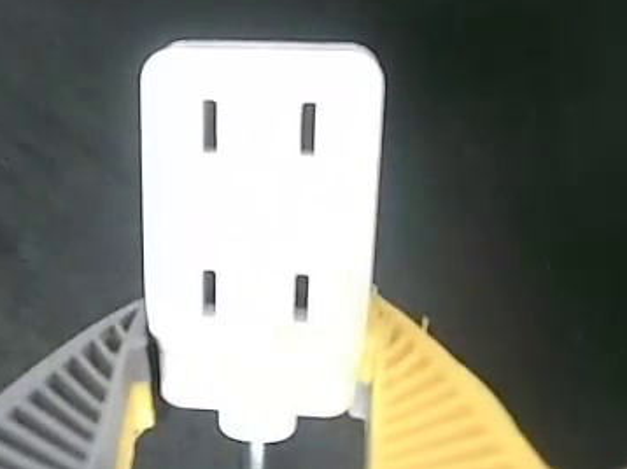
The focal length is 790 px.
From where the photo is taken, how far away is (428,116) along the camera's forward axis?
0.521 ft

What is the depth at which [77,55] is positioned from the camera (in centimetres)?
15.5

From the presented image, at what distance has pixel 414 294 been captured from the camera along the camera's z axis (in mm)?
171

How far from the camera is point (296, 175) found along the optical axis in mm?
109

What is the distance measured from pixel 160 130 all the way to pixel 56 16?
0.200 ft

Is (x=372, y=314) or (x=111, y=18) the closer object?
(x=372, y=314)

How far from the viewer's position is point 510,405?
180mm

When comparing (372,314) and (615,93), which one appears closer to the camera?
(372,314)

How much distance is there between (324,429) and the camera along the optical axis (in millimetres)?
182

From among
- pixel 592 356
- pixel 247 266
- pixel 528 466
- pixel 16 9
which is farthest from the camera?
pixel 592 356

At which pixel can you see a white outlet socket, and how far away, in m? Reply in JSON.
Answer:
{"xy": [263, 242], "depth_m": 0.112}

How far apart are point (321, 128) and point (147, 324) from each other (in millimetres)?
41

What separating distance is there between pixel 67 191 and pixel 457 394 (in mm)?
96

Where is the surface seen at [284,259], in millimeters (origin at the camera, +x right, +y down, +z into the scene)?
(-4, 4, 113)

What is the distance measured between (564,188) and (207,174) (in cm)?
8.3

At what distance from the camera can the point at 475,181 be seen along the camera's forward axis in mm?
163

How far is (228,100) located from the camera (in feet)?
0.346

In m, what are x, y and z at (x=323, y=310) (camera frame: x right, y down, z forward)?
(0.001, 0.011, 0.116)
